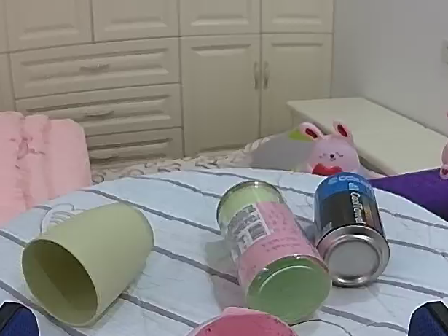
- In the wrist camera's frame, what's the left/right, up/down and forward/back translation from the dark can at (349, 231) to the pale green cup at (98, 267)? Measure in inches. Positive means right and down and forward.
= (-7.6, 0.9, -1.6)
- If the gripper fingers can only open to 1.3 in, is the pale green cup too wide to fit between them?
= yes
